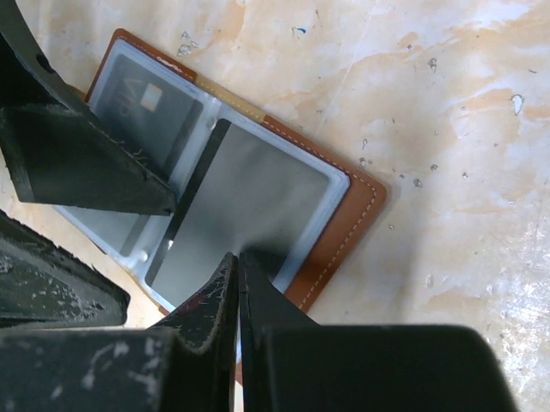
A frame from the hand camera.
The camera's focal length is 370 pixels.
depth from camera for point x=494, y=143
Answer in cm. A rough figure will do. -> approximately 13 cm
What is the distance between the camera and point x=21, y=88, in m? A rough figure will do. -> approximately 0.14 m
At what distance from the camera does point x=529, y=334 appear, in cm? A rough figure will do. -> approximately 12 cm
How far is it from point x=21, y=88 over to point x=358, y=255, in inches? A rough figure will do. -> approximately 6 in
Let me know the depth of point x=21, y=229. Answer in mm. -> approximately 98 mm
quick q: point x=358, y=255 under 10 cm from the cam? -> no
